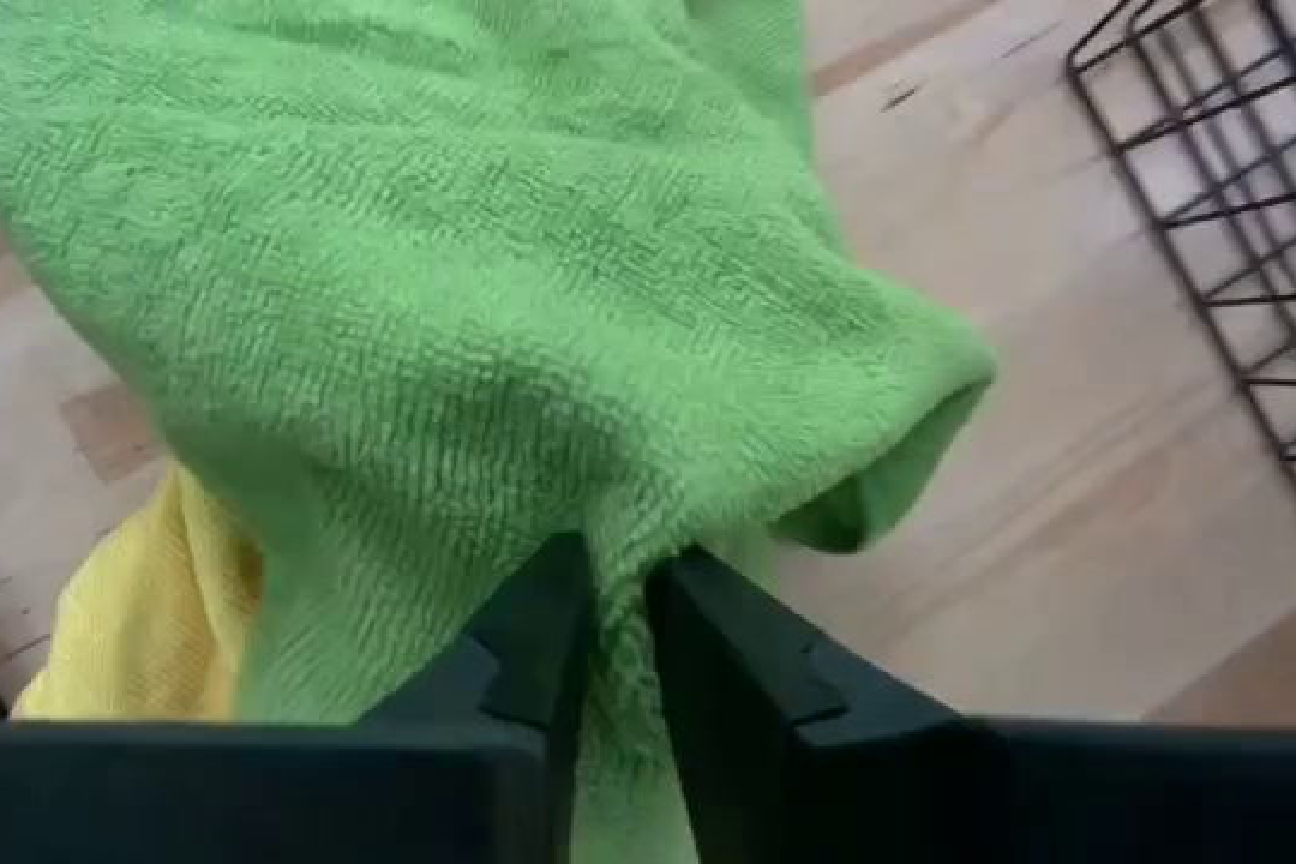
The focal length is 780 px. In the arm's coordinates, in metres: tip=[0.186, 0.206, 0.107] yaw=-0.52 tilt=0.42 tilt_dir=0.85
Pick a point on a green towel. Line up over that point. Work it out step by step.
Green towel: pixel (610, 514)
Going straight down, the gripper lands at: (626, 574)
Error right in the image ≈ -0.004 m
Error up in the image ≈ 0.008 m
Image right, in the arm's axes = (cos(yaw), sin(yaw)) = (cos(-0.52), sin(-0.52)) = (0.868, -0.497)
Image up, in the arm's axes = (-sin(yaw), cos(yaw)) = (0.497, 0.868)
Move = error right × image right + error up × image up = -0.004 × (0.868, -0.497) + 0.008 × (0.497, 0.868) = (0.001, 0.009) m
New position = tip + move = (0.186, 0.206) + (0.001, 0.009) = (0.187, 0.215) m
Length of the move = √(0.001² + 0.009²) = 0.009 m
Lined up already (within 0.02 m)? 0.009 < 0.02, so yes
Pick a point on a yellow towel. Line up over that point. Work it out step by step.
Yellow towel: pixel (145, 634)
Going straight down, the gripper lands at: (626, 574)
Error right in the image ≈ -0.100 m
Error up in the image ≈ -0.022 m
Image right, in the arm's axes = (cos(yaw), sin(yaw)) = (cos(-0.52), sin(-0.52)) = (0.868, -0.497)
Image up, in the arm's axes = (-sin(yaw), cos(yaw)) = (0.497, 0.868)
Move = error right × image right + error up × image up = -0.100 × (0.868, -0.497) + (-0.022) × (0.497, 0.868) = (-0.098, 0.031) m
New position = tip + move = (0.186, 0.206) + (-0.098, 0.031) = (0.088, 0.237) m
Length of the move = √((-0.098)² + 0.031²) = 0.103 m
Lined up already (within 0.02 m)? 0.103 ≥ 0.02, so no
